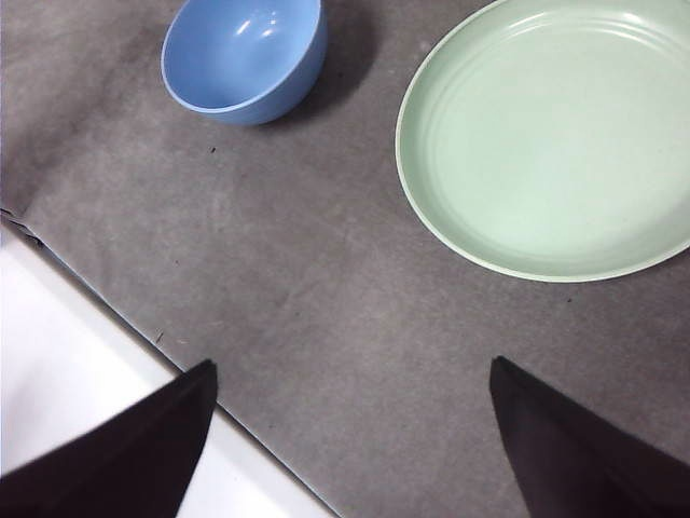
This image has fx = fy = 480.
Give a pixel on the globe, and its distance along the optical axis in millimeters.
Not in view.

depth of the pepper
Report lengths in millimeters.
Not in frame.

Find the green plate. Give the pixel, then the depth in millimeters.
(x=551, y=134), 309 mm

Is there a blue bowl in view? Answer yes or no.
Yes.

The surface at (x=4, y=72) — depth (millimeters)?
550 mm.

